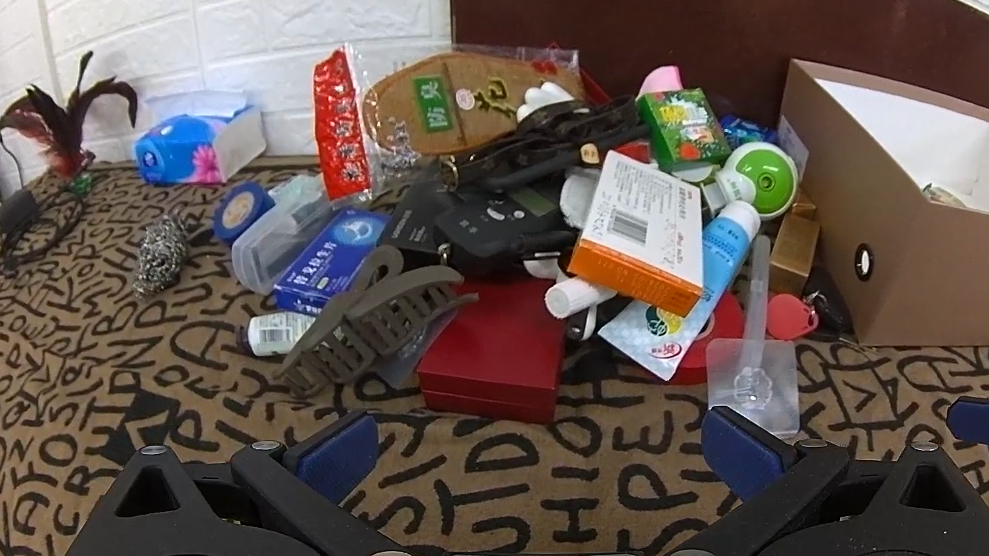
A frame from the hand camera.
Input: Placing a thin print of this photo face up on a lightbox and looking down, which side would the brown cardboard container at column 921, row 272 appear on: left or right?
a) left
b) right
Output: b)
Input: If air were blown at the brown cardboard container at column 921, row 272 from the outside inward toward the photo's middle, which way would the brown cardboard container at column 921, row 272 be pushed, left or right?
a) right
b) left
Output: b)
